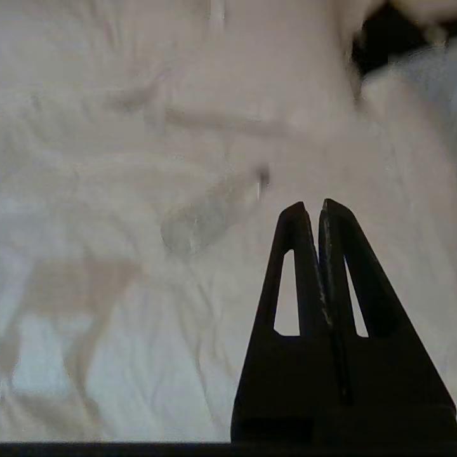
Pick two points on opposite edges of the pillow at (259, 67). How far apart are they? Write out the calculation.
Real size ~ 35.9 cm
Edge pixels: (178, 67), (346, 67)
Apparent size = 346 - 178 = 168 px
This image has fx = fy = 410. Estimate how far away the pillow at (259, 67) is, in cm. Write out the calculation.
Depth = focal length * real size / apparent size = 410 * 35.9 / 168 = 87.6 cm
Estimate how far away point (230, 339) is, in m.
0.506
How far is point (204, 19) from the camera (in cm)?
88.4
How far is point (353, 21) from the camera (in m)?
1.193
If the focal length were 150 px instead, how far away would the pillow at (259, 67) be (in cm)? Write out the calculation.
Depth = focal length * real size / apparent size = 150 * 35.9 / 168 = 32.1 cm
